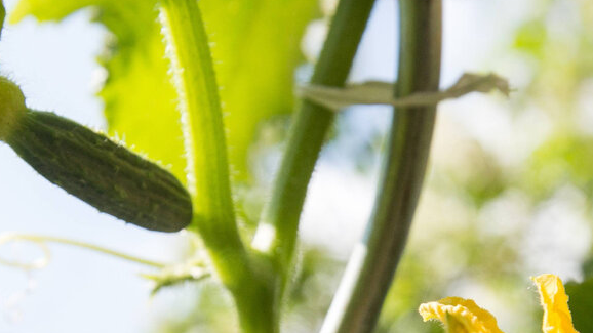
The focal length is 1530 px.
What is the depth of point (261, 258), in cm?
31.4
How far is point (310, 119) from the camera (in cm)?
34.1
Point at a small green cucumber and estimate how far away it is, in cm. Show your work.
Position in the image: (102, 173)
Opposite edges: (15, 126), (191, 219)
Size in pixels = √((191 - 15)² + (219 - 126)²) = 199 px
Real size ≈ 3.7 cm
Depth = focal length × real size / size in pixels = 1530 × 3.7 / 199 = 28.4 cm
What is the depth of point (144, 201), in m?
0.288
